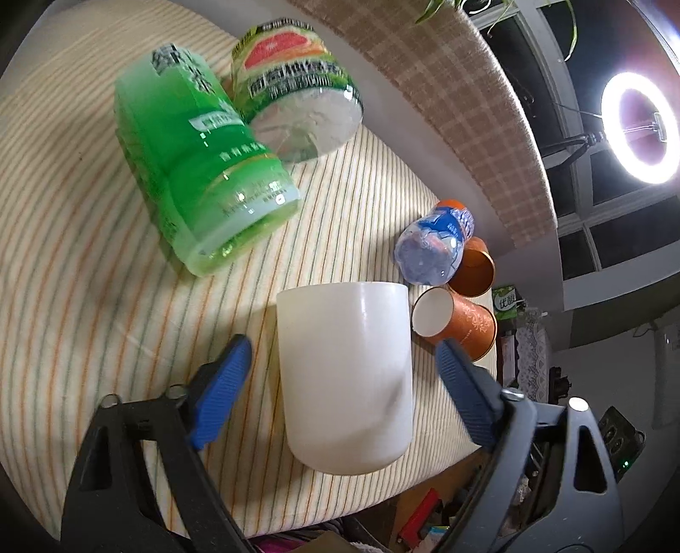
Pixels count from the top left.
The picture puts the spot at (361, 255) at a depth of 223 millimeters.
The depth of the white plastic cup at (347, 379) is 102 millimeters.
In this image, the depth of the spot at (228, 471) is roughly 103 millimeters.
